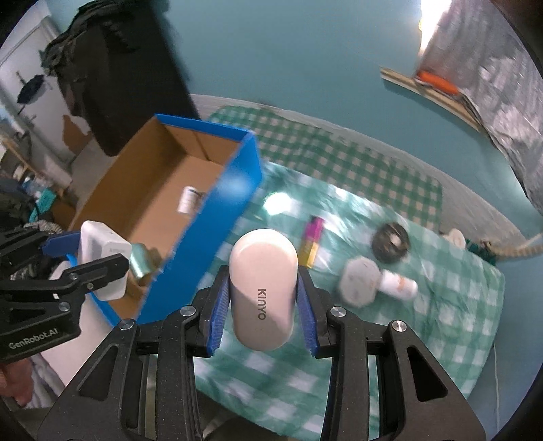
Which is the far one, the rounded white KINYO case near (261, 288) or the pink-and-yellow lighter near (312, 244)? Return JSON. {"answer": "pink-and-yellow lighter"}
Is the dark round tin near (390, 242) further away from the camera than the surface at (277, 214)? Return JSON. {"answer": false}
When you look at this picture and think about how far things are from the camera, which would you say is nearer, the surface at (438, 213) or the octagonal white container near (359, 285)? Return JSON. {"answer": "octagonal white container near (359, 285)"}
Along the viewing direction, how far away is the white pill bottle near (399, 287) in cm? Roughly is fine. Return JSON. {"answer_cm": 22}
